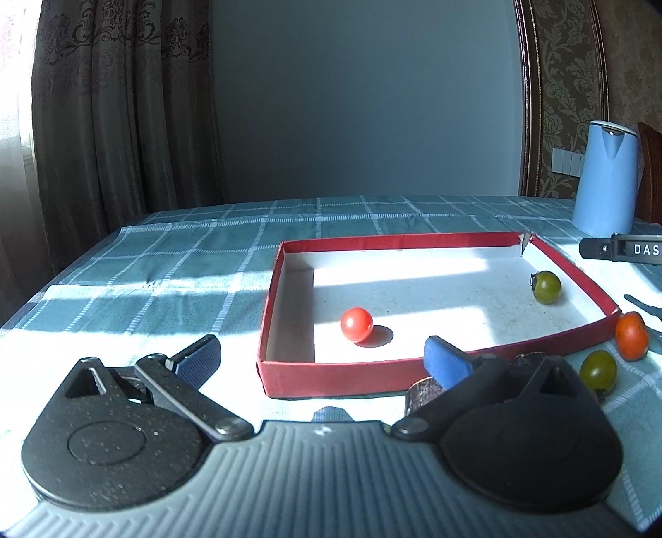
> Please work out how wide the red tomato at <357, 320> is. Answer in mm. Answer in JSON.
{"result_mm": 25}
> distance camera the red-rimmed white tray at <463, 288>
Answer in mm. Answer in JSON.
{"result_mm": 300}
